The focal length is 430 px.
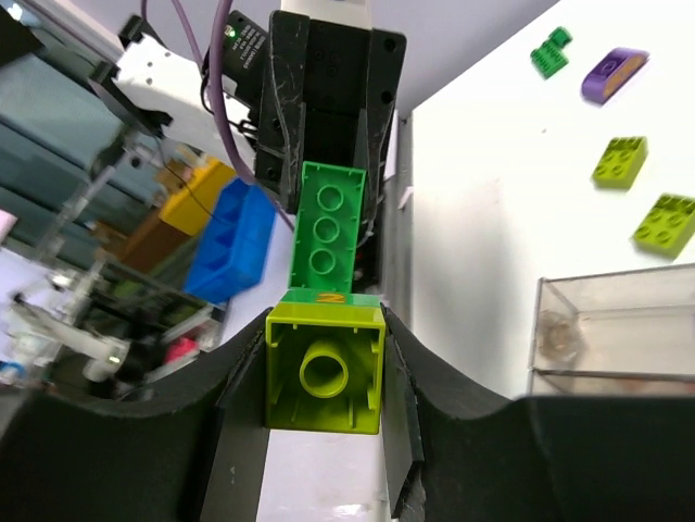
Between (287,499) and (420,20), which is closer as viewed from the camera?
(287,499)

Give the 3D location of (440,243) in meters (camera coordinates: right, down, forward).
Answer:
(0.124, -0.032, 0.570)

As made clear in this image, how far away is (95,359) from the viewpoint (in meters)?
1.086

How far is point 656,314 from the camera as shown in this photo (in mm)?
337

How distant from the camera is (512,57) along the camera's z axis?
651mm

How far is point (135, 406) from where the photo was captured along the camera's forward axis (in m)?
0.063

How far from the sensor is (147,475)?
6.1 centimetres

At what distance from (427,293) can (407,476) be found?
47.1 cm

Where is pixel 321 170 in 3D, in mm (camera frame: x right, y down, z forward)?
(-13, -48, 213)

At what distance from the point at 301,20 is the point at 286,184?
0.097 meters

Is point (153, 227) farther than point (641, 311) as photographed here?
Yes

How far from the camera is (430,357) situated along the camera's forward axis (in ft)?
0.322

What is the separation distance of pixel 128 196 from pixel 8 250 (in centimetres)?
165.8

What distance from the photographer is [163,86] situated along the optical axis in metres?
0.436

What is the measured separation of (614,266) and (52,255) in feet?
11.476

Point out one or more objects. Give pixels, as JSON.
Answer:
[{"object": "orange box", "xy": [193, 207]}]

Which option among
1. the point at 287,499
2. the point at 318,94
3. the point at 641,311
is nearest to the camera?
the point at 318,94

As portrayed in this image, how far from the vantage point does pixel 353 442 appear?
50.7 centimetres
